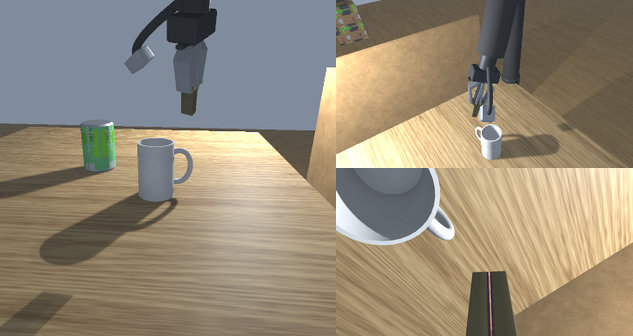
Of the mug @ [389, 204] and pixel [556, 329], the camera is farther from pixel [556, 329].
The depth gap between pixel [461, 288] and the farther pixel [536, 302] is 317 millimeters.
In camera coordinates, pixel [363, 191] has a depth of 181 millimeters.
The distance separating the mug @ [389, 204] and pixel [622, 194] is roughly 321 millimeters.
